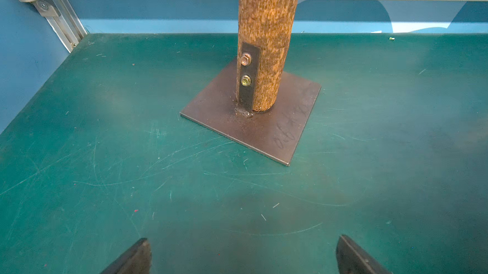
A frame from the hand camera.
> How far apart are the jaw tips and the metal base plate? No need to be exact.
About 14 cm
